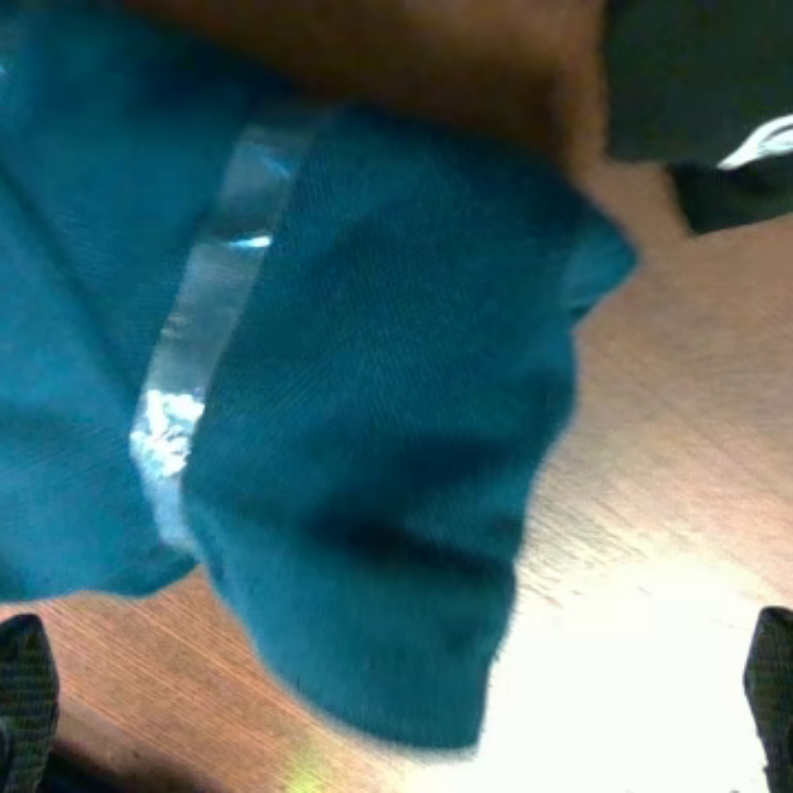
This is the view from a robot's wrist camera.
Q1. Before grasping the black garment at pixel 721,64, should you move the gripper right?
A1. yes

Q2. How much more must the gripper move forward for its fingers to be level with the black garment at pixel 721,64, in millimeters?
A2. 75 millimeters

